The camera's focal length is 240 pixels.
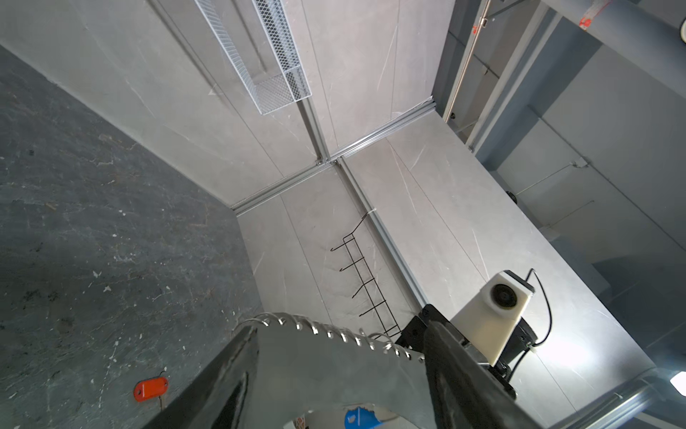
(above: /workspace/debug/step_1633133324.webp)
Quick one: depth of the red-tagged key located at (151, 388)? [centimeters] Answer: Looking through the camera, the red-tagged key located at (151, 388) is about 33.3 centimetres away.
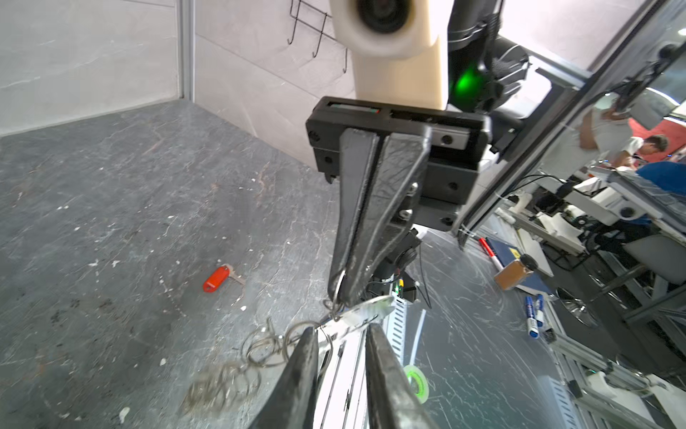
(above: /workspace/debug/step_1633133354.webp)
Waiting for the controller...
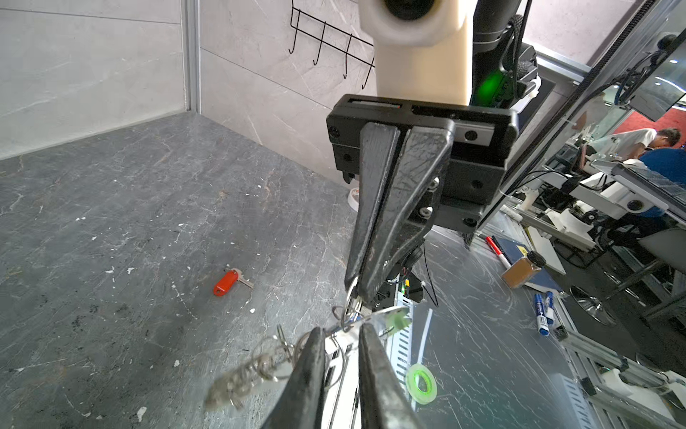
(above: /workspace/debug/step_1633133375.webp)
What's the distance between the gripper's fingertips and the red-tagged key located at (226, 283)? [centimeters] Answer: The distance from the fingertips to the red-tagged key located at (226, 283) is 38.9 centimetres.
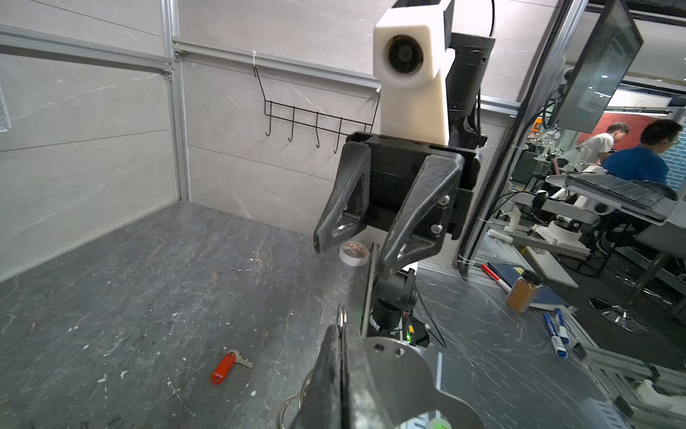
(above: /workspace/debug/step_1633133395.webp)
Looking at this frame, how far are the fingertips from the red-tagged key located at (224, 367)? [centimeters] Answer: The straight-line distance between the gripper tips and the red-tagged key located at (224, 367) is 42.3 centimetres.
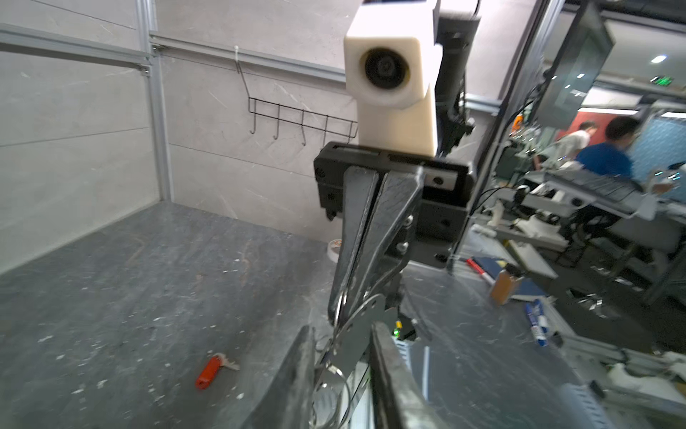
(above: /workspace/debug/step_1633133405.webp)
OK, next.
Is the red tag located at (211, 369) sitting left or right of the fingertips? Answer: To bring the tool in line with the red tag located at (211, 369), nudge it left.
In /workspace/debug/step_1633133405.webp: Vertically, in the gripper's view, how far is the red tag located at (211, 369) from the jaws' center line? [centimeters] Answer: Aligning the fingers with the red tag located at (211, 369), as seen in the wrist camera, takes a vertical move of 32.1 centimetres down.
